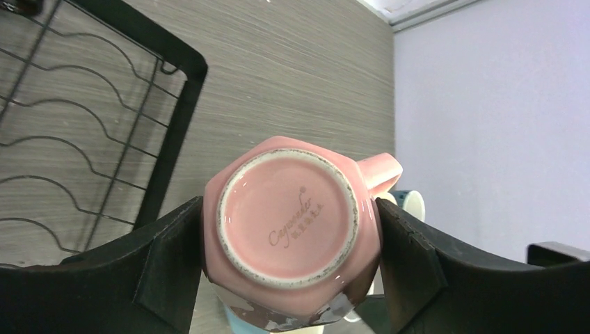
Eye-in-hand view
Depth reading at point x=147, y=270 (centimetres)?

8.7 cm

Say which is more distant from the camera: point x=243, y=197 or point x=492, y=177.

point x=492, y=177

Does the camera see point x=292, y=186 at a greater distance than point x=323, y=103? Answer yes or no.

no

